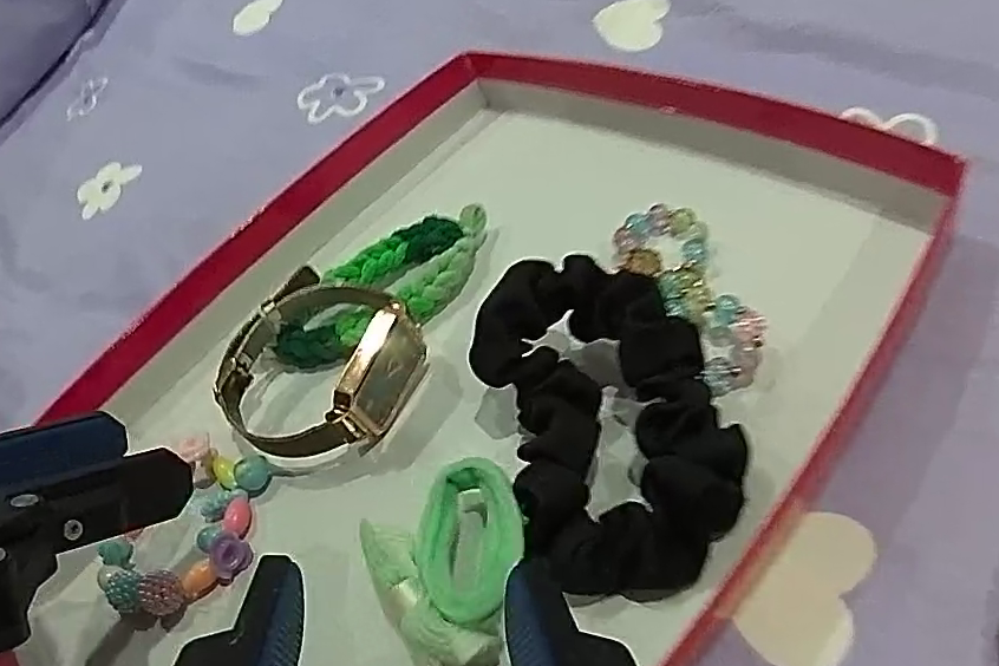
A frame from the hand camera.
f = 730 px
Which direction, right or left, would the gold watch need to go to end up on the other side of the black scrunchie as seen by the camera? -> right
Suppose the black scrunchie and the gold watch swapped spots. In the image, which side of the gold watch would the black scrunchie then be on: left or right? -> left
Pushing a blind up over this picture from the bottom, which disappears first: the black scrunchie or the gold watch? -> the black scrunchie
